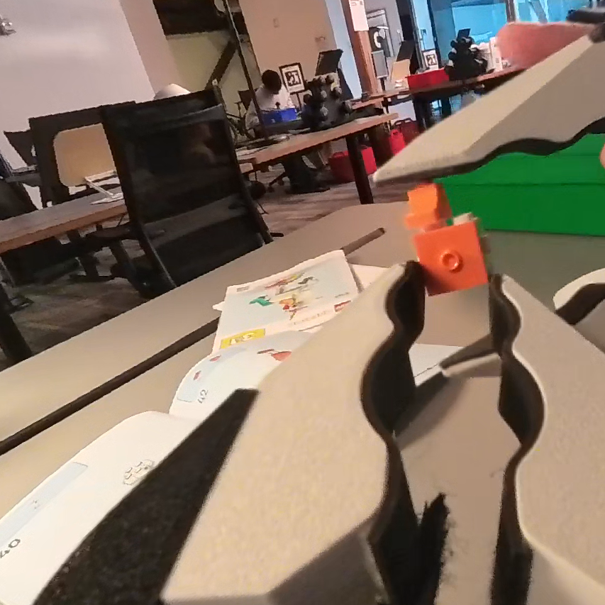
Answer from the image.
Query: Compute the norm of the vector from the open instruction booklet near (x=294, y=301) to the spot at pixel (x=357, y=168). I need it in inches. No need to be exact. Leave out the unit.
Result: 138
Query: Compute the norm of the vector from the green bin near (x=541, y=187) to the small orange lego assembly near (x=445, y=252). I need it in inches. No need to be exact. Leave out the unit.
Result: 17
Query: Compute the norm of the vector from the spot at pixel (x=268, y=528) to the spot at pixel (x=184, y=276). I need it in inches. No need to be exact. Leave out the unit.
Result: 89
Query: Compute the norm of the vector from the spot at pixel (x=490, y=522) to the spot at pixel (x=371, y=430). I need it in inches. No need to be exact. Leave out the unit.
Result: 7
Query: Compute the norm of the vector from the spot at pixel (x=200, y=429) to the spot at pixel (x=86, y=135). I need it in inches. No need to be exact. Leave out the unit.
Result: 110
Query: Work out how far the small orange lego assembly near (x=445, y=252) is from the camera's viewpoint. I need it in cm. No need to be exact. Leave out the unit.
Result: 14
